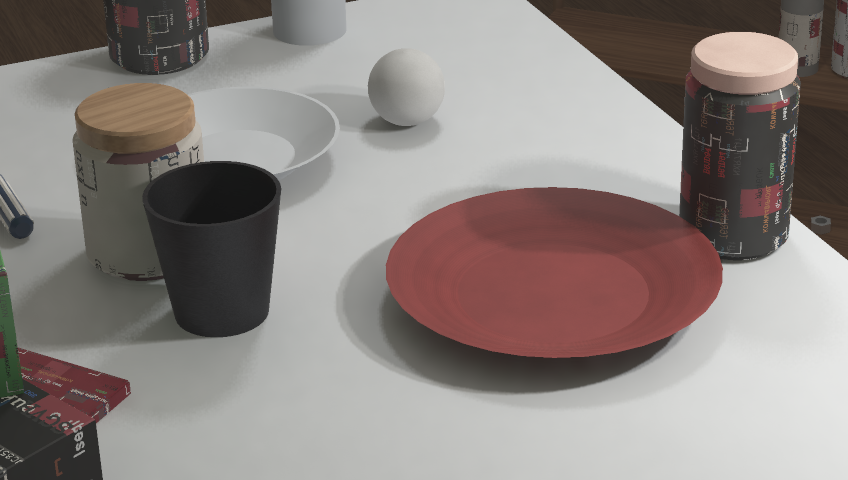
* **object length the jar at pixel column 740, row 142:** 15 cm.
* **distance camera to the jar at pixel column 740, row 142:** 124 cm.
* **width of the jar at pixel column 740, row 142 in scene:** 7 cm.
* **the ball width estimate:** 6 cm.
